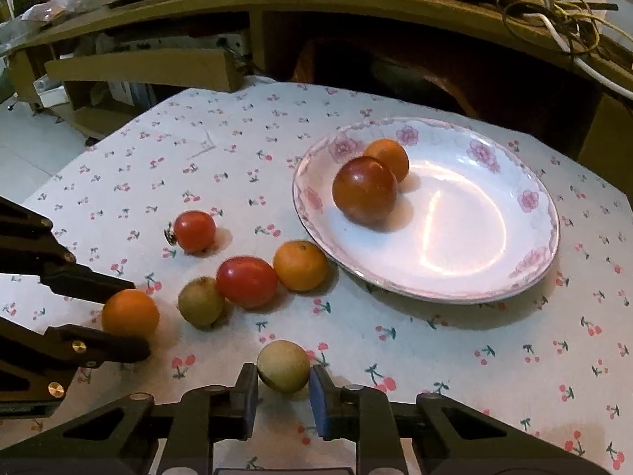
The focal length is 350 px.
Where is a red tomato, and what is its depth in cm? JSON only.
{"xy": [246, 282], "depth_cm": 19.0}
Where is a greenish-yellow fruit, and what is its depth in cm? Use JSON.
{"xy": [283, 365], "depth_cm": 14.4}
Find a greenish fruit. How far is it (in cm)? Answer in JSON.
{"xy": [201, 301], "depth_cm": 19.1}
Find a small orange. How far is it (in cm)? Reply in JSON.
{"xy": [389, 157], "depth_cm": 22.4}
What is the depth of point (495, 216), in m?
0.218
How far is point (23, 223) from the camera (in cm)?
14.5
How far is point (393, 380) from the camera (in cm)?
17.1
